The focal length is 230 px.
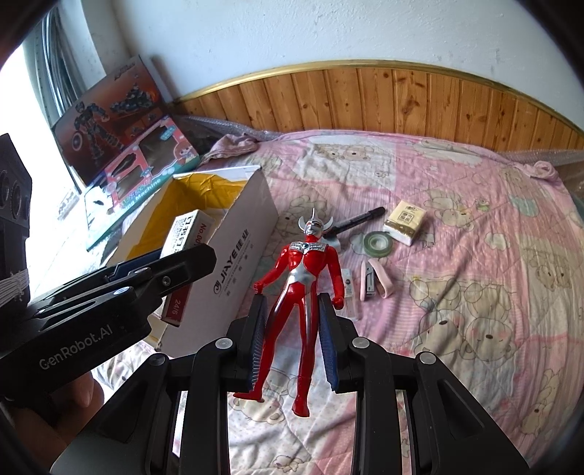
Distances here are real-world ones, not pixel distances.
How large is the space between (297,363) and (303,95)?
643 mm

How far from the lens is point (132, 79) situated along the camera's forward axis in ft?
1.657

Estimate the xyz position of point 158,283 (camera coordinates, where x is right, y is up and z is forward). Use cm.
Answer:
(-6.2, -2.0, 9.3)

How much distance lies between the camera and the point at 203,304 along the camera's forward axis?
0.815 ft

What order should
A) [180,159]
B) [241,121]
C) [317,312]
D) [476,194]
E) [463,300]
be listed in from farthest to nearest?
[241,121], [180,159], [476,194], [463,300], [317,312]

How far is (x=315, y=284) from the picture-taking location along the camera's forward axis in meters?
0.118

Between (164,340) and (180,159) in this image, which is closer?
(164,340)

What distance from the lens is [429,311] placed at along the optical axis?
254 millimetres

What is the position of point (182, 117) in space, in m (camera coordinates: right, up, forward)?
(-0.410, 0.478, 0.700)

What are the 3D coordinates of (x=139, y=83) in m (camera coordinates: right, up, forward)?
(-0.548, 0.583, 0.532)

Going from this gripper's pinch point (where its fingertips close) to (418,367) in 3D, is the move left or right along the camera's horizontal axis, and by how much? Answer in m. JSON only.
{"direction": "right", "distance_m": 0.045}

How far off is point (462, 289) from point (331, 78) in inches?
22.51

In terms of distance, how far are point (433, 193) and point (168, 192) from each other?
55.3 centimetres

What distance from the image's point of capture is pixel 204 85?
60.1 centimetres

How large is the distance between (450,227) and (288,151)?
18.20 inches

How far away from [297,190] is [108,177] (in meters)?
0.695

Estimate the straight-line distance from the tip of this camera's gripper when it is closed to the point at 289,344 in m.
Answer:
0.179

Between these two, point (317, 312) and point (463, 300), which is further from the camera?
point (463, 300)

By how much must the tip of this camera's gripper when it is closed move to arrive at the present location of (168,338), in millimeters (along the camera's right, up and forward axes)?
(-125, -62, 65)

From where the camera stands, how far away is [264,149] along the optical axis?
0.645 metres

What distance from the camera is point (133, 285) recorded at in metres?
0.077

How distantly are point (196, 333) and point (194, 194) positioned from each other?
319 mm

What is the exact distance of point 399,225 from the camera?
330 mm

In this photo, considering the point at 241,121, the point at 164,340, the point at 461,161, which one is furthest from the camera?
the point at 241,121

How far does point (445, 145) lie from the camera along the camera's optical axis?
1.520 ft

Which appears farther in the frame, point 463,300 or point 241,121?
point 241,121

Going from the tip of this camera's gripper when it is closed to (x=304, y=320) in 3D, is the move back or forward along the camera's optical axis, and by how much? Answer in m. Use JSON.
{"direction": "back", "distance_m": 0.021}
